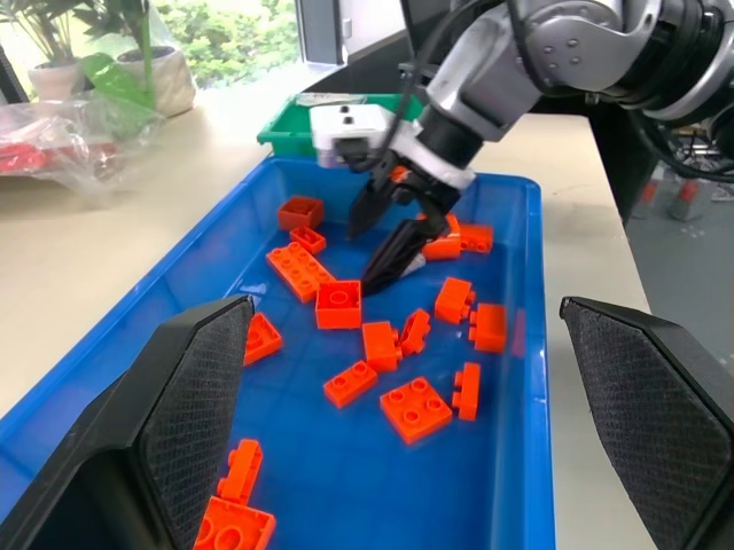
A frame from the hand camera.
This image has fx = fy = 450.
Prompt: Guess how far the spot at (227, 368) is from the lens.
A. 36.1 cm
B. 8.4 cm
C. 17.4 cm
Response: B

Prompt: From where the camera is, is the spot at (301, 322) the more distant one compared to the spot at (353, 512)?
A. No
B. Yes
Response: B

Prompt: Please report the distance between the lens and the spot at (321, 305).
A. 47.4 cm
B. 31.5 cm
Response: B

